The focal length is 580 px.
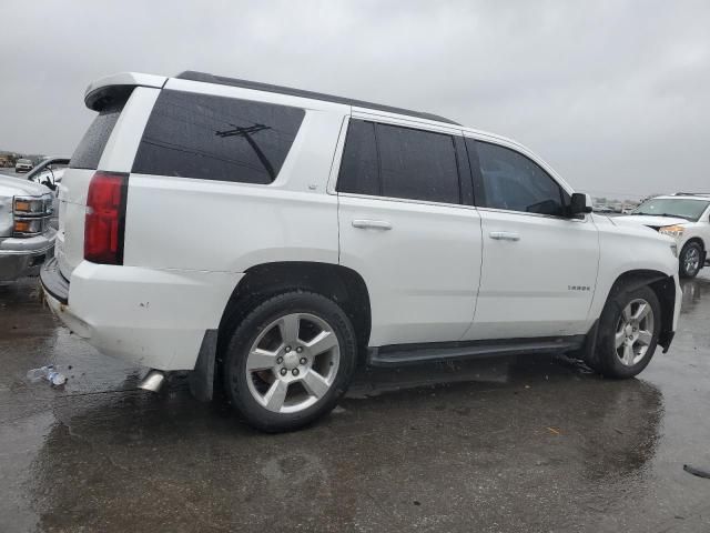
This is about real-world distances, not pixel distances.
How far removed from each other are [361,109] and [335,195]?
65cm

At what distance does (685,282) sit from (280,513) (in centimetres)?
1224

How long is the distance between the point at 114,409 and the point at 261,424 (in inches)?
40.6

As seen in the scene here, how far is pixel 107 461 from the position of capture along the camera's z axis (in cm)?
301

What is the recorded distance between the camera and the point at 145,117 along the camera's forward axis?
9.92ft

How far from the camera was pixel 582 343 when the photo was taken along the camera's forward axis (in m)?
4.81

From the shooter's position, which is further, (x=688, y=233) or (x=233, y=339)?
(x=688, y=233)

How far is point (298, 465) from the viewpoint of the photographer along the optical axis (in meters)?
3.11

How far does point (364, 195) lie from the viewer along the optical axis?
3.56 meters

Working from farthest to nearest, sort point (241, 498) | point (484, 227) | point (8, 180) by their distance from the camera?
1. point (8, 180)
2. point (484, 227)
3. point (241, 498)

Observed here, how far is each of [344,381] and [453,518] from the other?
110cm

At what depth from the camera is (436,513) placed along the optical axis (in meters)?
2.76

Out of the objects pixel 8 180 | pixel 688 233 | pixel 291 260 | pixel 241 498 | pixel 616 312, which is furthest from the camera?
pixel 688 233

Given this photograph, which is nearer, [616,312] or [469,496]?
[469,496]

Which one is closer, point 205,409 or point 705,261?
point 205,409

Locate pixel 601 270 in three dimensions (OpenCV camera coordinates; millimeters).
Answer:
(1958, 31, 4633)

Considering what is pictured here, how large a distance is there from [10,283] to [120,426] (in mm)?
5114

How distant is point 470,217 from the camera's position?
3.96m

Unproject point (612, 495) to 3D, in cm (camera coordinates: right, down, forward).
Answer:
(134, 119, 304)

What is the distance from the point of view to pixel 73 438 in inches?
128

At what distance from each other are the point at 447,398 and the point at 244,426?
157cm

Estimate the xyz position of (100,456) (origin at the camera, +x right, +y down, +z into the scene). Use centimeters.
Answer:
(-133, 99, 305)

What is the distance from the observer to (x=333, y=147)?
3.49 m
